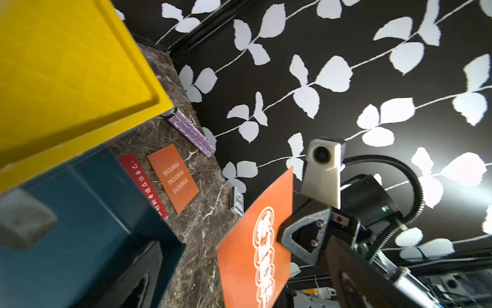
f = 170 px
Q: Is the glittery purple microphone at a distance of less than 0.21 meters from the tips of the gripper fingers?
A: no
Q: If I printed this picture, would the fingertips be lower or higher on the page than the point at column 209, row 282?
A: higher
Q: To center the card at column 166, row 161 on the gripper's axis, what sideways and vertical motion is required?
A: 0.181 meters left / 0.123 meters down
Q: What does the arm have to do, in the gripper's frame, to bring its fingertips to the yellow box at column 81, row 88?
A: 0.079 meters left / 0.075 meters up / 0.026 meters forward
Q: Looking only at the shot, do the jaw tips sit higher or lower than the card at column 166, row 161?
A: lower
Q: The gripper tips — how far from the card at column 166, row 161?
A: around 0.369 meters
